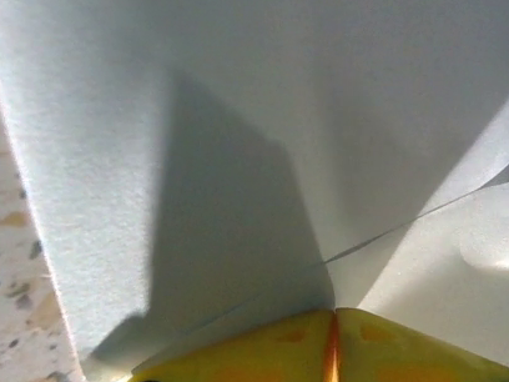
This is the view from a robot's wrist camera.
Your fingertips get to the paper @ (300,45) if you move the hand 0.4 cm to the left, 5.6 cm up and 0.3 cm back.
